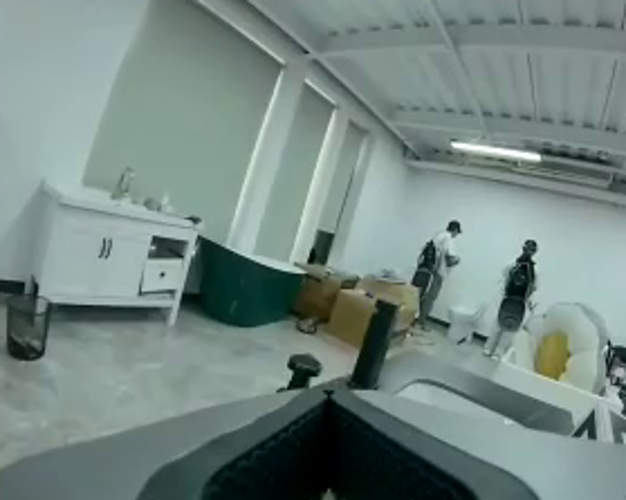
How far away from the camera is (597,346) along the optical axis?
1720 millimetres

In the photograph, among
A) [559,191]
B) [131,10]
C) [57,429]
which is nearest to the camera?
[57,429]

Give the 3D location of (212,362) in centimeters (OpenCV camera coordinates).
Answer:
(-69.6, 78.0, 224.7)

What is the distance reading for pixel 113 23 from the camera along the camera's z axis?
1967 mm

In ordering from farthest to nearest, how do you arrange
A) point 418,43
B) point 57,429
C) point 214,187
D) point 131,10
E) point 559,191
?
point 559,191
point 214,187
point 418,43
point 131,10
point 57,429

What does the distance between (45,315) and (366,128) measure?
14.317 feet

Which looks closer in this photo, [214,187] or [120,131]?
[120,131]

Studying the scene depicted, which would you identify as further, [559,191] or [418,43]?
[559,191]

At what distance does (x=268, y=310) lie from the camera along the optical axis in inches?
127.47

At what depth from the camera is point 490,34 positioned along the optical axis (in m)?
2.196

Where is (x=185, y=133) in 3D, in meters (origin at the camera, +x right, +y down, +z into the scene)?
(-1.156, -1.033, 2.809)

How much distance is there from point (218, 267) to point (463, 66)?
2894mm

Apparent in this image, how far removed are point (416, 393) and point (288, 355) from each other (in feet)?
6.961

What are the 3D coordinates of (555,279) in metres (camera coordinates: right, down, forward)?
(3.566, 0.490, 4.304)

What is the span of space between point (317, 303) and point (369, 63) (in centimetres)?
286.3

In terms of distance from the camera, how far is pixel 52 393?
1.337 metres

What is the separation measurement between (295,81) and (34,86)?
255.6cm

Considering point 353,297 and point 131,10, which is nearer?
point 131,10

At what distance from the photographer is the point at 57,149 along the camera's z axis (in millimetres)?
1980

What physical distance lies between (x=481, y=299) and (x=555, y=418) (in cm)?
464.9

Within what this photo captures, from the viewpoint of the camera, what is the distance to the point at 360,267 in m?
5.131

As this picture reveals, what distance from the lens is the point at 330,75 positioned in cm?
387.7

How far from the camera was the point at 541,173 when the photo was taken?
4.253 metres
